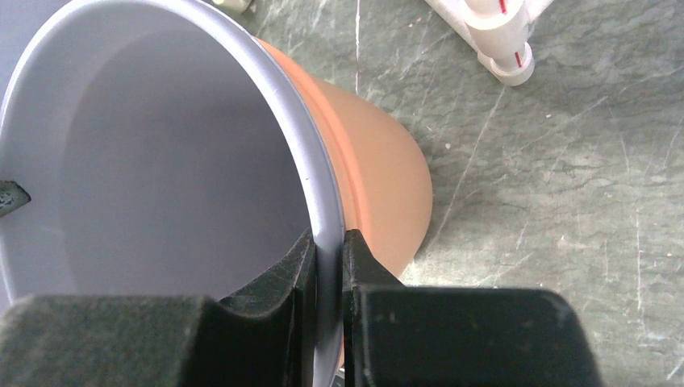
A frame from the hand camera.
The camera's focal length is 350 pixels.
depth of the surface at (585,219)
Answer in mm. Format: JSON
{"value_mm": 318}

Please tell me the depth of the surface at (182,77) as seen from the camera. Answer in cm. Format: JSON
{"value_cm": 23.5}

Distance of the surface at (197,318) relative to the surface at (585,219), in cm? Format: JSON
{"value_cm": 36.7}

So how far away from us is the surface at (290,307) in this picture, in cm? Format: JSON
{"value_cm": 7.4}

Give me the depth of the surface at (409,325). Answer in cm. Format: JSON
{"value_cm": 3.3}

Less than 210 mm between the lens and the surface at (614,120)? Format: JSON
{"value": false}

